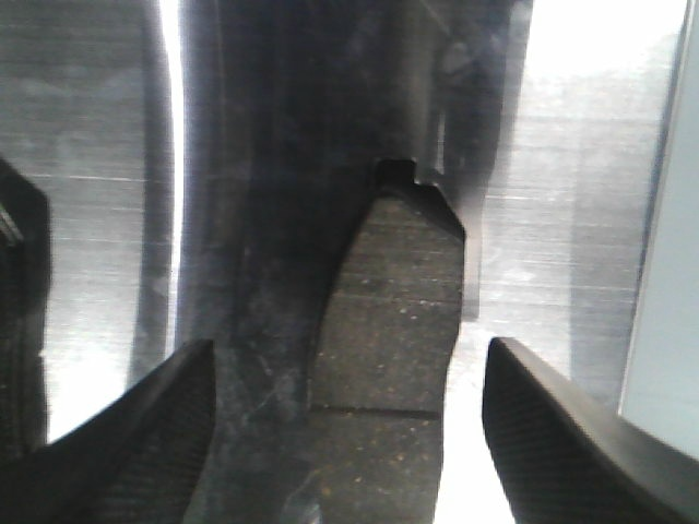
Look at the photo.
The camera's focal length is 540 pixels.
The depth at the spot at 175,268 is 151 millimetres.
The depth at the spot at 672,87 is 133 millimetres.
The depth at the spot at 372,245 is 128 millimetres.
